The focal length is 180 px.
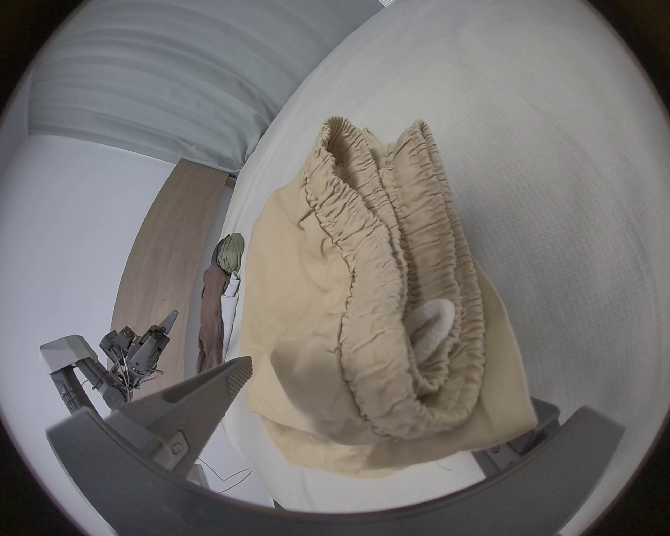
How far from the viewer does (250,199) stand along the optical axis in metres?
0.510

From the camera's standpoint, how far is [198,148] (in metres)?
0.929

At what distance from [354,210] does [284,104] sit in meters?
1.179

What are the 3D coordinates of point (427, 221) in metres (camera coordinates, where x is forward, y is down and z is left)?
(0.073, -0.021, -0.041)

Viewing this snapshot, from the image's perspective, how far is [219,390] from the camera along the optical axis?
0.200ft

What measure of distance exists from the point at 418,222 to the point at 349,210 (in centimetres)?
3.2

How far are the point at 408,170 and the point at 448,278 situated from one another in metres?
0.058

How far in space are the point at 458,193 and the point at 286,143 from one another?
43.8 centimetres

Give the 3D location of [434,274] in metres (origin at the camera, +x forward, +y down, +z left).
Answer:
(0.070, 0.002, -0.042)

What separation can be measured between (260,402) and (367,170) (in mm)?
170

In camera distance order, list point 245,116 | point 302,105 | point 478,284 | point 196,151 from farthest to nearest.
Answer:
1. point 196,151
2. point 245,116
3. point 302,105
4. point 478,284

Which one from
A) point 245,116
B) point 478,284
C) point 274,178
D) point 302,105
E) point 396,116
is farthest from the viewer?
point 245,116

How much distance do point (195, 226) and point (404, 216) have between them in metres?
1.205

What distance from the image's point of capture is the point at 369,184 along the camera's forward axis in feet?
0.302

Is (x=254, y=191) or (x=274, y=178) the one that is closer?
(x=274, y=178)

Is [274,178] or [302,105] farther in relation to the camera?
[302,105]

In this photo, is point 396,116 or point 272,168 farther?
point 272,168

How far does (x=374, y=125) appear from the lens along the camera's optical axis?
0.465 ft

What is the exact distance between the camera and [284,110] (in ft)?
2.219

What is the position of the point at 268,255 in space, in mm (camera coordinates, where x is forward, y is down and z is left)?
(176, -14, 66)

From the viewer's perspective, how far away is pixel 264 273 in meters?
0.182

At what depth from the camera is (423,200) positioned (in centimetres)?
7.6

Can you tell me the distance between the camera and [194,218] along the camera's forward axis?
908 mm
